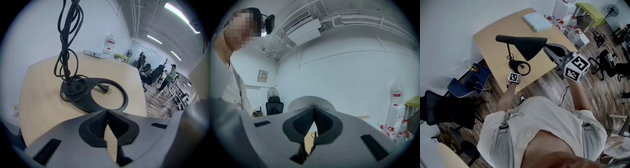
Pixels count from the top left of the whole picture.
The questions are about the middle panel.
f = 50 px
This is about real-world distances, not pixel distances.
A straight line from pixel (335,96) to pixel (314,78) would be 2.1 feet long.
Pixel (282,85) and pixel (335,96) differ in depth, and the closer of them is pixel (335,96).
Measured in 3D, the distance from pixel (346,70) to pixel (277,86) is 8.9 feet.
The depth gap between pixel (312,64) and the farther pixel (270,82) is 2.3 feet.
The image puts pixel (346,70) at a depth of 3.0 feet.
